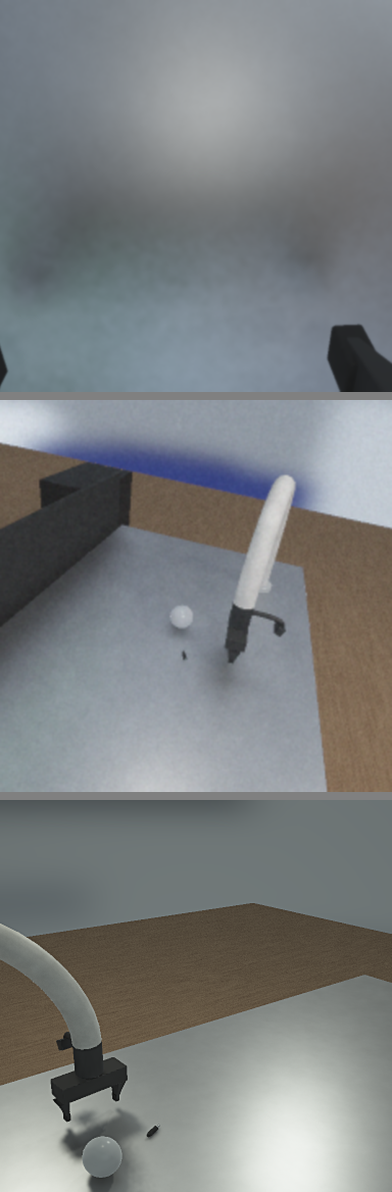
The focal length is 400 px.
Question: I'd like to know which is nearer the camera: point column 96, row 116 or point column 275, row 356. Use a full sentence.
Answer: Of point column 96, row 116 and point column 275, row 356, the shallower in depth is point column 96, row 116.

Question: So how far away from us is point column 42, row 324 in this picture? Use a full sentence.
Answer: In camera coordinates, point column 42, row 324 has a depth of 14.2 centimeters.

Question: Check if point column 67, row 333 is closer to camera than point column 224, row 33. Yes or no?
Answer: no

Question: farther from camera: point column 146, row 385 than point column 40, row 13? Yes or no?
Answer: yes

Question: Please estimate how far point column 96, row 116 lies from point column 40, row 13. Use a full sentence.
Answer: Between point column 96, row 116 and point column 40, row 13, the distance is 2.8 centimeters.

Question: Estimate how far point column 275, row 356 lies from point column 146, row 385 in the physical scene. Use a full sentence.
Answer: A straight line from point column 146, row 385 to point column 275, row 356 would be 5.0 centimeters long.

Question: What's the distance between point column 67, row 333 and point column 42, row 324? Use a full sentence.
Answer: From point column 67, row 333 to point column 42, row 324 it is 0.9 centimeters.

